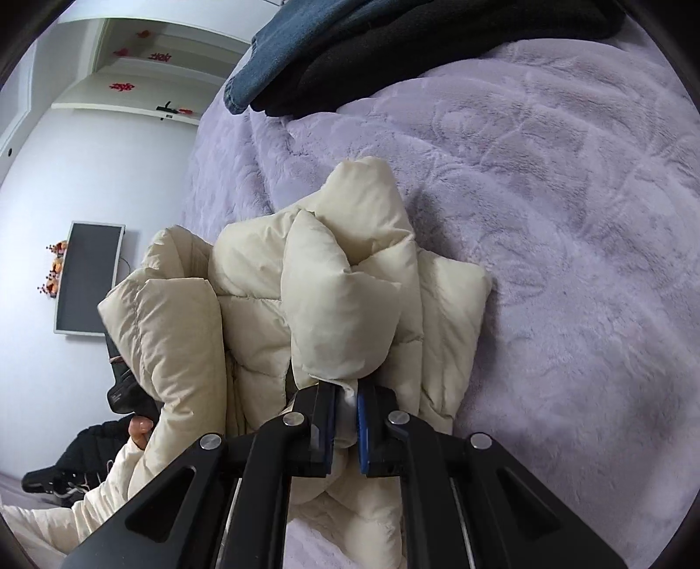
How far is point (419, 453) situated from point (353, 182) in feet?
0.363

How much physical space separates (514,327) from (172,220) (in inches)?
75.78

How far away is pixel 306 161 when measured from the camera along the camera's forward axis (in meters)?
0.245

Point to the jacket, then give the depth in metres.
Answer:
(341, 306), 0.088 metres

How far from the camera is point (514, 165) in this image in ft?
0.343

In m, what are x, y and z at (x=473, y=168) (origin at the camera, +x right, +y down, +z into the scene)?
(0.071, -0.070, 0.121)

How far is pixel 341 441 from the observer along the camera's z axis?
0.094m

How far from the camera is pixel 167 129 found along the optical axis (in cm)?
145.6

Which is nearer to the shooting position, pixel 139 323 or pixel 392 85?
pixel 139 323

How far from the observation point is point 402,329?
10.4cm

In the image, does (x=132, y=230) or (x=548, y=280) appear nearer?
(x=548, y=280)

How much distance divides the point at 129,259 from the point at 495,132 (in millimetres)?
1813

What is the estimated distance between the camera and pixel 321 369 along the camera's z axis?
0.096m

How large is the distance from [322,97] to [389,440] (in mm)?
295

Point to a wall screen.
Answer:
[87, 275]

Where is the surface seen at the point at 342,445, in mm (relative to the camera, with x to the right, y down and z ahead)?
(0, 59, 95)

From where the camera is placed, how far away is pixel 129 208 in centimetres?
127.1

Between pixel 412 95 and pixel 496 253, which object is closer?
pixel 496 253

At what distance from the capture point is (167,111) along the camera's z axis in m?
1.305
